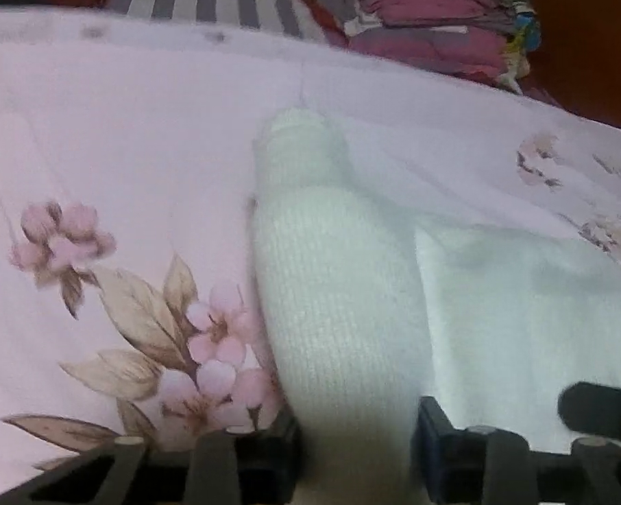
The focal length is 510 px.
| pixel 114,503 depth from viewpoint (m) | 0.072 |
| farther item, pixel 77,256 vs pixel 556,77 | pixel 556,77 |
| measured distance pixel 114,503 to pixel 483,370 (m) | 0.133 |
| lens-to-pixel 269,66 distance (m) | 0.385 |
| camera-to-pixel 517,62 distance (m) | 1.260 |
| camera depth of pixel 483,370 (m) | 0.167 |
